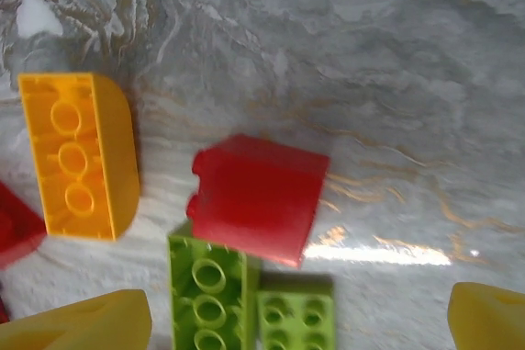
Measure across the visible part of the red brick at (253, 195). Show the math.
Actual size: about 3.9 cm
Opposite edges: (199, 181), (316, 212)
Apparent size = sqrt((316 - 199)^2 + (212 - 181)^2) = 121 px
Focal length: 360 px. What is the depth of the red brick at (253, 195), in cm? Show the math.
Distance = focal length * actual size / apparent size = 360 * 3.9 / 121 = 11.6 cm
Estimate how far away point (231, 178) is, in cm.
11.3
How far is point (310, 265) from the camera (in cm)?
15.1
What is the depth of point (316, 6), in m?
0.125
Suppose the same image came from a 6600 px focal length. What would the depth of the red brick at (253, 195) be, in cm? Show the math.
Distance = focal length * actual size / apparent size = 6600 * 3.9 / 121 = 212.7 cm
